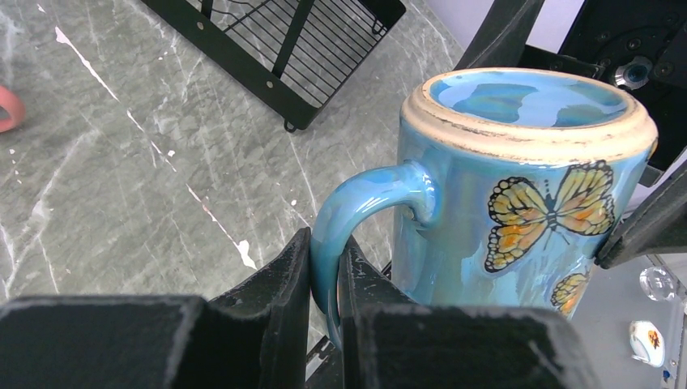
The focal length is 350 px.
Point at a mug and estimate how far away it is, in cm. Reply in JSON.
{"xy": [528, 143], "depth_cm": 9.9}
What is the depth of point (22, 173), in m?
0.306
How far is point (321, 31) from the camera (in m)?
0.533
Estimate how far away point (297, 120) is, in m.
0.422
